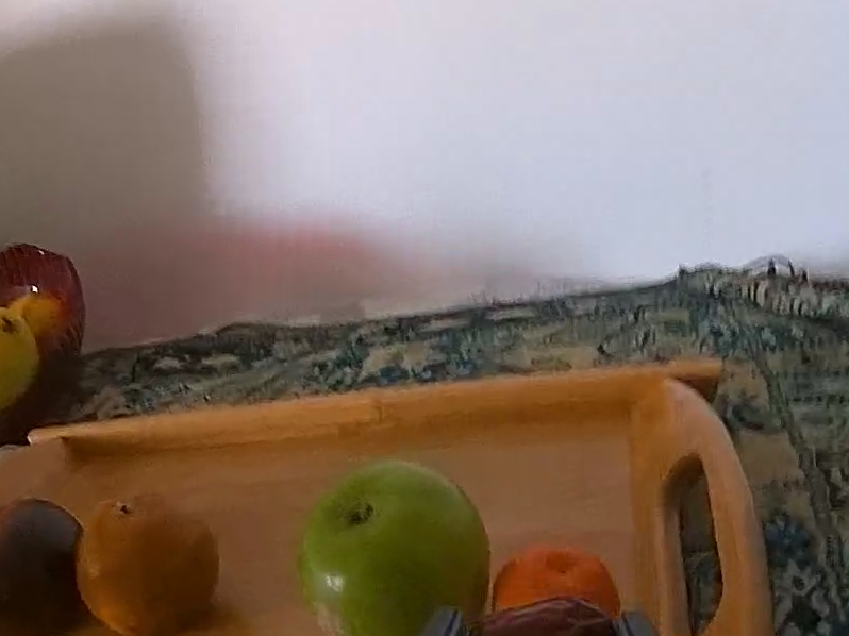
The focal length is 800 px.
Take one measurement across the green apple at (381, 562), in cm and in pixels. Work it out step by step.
Real size ~ 5.7 cm
Edges: (306, 601), (478, 513)
Apparent size = sqrt((478 - 306)**2 + (601 - 513)**2) = 193 px
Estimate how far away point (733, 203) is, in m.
0.59
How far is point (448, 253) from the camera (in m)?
0.63
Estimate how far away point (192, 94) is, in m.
0.58
